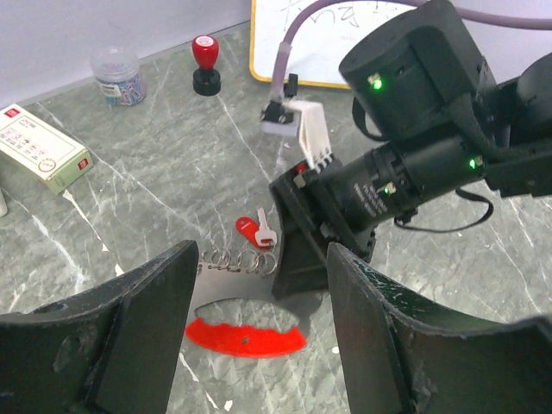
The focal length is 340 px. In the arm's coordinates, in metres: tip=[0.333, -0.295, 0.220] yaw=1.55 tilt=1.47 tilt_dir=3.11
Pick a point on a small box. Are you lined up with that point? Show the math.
Small box: at (53, 155)
Going straight down, the gripper lands at: (248, 349)
Offset right in the picture ≈ -0.227 m
Offset up in the picture ≈ 0.182 m
Picture right, in the arm's axes = (cos(yaw), sin(yaw)) = (cos(1.55), sin(1.55)) = (0.021, 1.000)
Picture up, in the arm's axes = (-sin(yaw), cos(yaw)) = (-1.000, 0.021)
Move = offset right · picture right + offset up · picture up = -0.227 · (0.021, 1.000) + 0.182 · (-1.000, 0.021) = (-0.187, -0.223) m
New position = tip + move = (0.333, -0.295) + (-0.187, -0.223) = (0.146, -0.518) m
Length of the move = √((-0.187)² + (-0.223)²) = 0.291 m
Lined up (within 0.02 m)? 0.291 ≥ 0.02, so no
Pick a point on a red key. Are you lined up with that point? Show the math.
Red key: at (246, 224)
Going straight down, the gripper lands at: (248, 349)
Offset right in the picture ≈ -0.011 m
Offset up in the picture ≈ 0.133 m
Picture right, in the arm's axes = (cos(yaw), sin(yaw)) = (cos(1.55), sin(1.55)) = (0.021, 1.000)
Picture up, in the arm's axes = (-sin(yaw), cos(yaw)) = (-1.000, 0.021)
Move = offset right · picture right + offset up · picture up = -0.011 · (0.021, 1.000) + 0.133 · (-1.000, 0.021) = (-0.133, -0.008) m
New position = tip + move = (0.333, -0.295) + (-0.133, -0.008) = (0.200, -0.303) m
Length of the move = √((-0.133)² + (-0.008)²) = 0.133 m
Lined up (within 0.02 m)? 0.133 ≥ 0.02, so no
